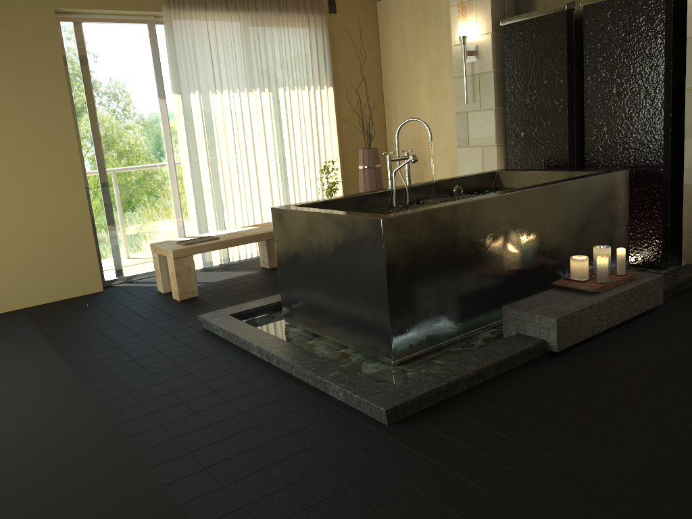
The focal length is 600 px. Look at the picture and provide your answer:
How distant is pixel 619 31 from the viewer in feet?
13.6

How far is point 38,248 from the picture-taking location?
15.9 ft

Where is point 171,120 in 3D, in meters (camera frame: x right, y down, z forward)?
(-1.62, -1.20, 5.56)

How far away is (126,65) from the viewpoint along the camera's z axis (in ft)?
17.2

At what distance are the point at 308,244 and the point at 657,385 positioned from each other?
6.03ft

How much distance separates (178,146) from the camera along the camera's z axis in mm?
5617

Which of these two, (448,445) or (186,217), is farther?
(186,217)

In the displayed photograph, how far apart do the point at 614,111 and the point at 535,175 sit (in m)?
0.70

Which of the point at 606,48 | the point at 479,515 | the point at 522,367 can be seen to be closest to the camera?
the point at 479,515

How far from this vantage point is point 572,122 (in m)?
4.61

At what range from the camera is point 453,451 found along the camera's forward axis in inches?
85.2

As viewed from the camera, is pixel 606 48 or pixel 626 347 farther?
pixel 606 48

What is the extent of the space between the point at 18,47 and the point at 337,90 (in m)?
3.00

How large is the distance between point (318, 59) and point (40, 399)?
433cm

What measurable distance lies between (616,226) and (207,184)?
11.5ft

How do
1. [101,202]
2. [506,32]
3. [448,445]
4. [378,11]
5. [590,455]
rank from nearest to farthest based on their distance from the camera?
[590,455], [448,445], [506,32], [101,202], [378,11]

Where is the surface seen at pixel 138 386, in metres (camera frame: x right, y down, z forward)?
(-1.04, 0.69, 3.01)

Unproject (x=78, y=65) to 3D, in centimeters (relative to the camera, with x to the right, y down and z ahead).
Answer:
(-224, -155, 502)

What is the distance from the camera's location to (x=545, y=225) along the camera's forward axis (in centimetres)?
351

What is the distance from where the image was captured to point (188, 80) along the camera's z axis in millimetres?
5362

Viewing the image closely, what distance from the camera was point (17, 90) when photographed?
4634mm

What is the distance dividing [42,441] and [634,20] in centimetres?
428
